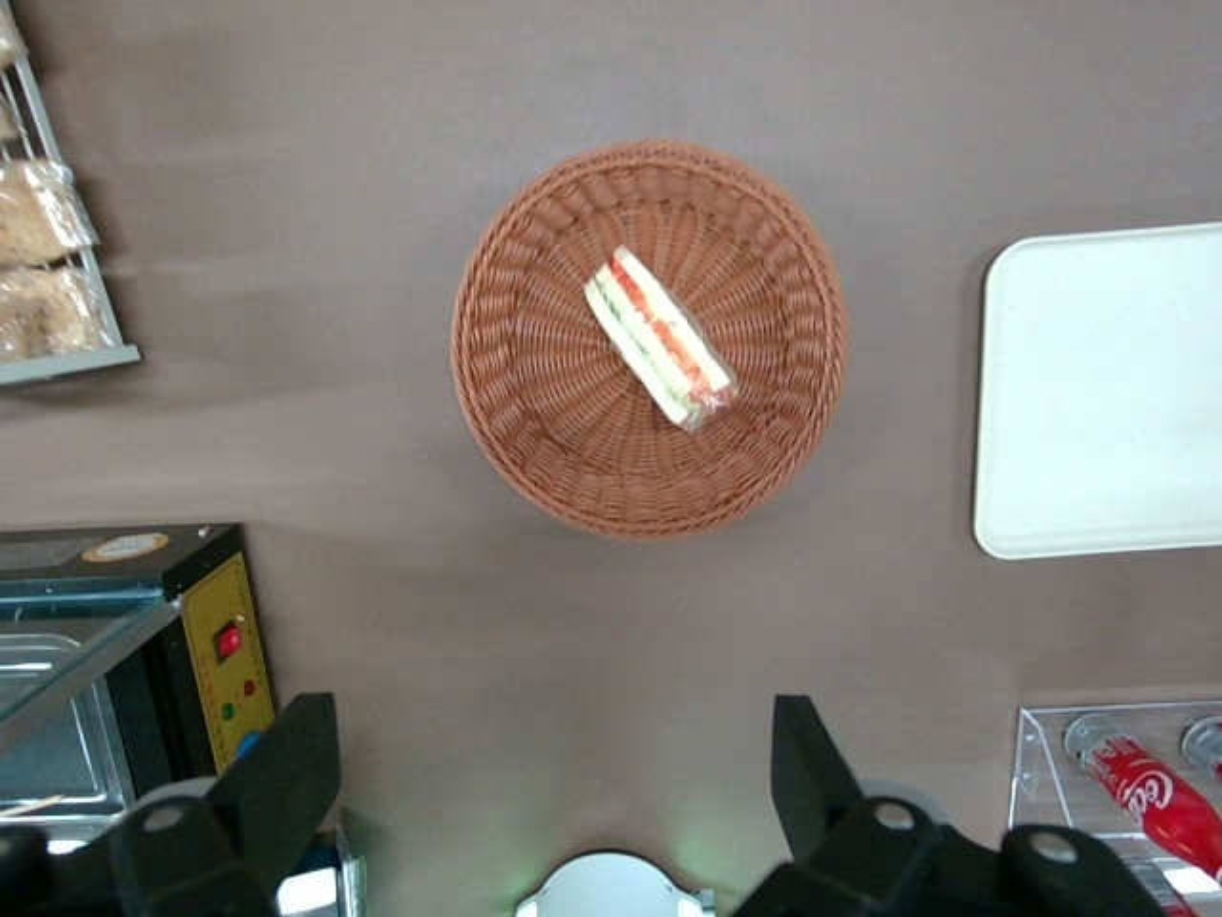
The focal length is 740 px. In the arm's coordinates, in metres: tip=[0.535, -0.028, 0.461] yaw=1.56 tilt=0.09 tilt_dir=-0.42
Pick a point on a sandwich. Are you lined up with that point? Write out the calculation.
Sandwich: at (659, 339)
Where the gripper would land: (617, 396)
Offset right in the image ≈ 0.032 m
Offset up in the image ≈ 0.052 m
Image right, in the arm's axes = (cos(yaw), sin(yaw)) = (cos(1.56), sin(1.56)) = (0.011, 1.000)
Image up, in the arm's axes = (-sin(yaw), cos(yaw)) = (-1.000, 0.011)
Move = offset right × image right + offset up × image up = 0.032 × (0.011, 1.000) + 0.052 × (-1.000, 0.011) = (-0.052, 0.033) m
New position = tip + move = (0.535, -0.028) + (-0.052, 0.033) = (0.483, 0.005) m
Distance to move = √((-0.052)² + 0.033²) = 0.062 m
Lined up (within 0.02 m)? 0.062 ≥ 0.02, so no
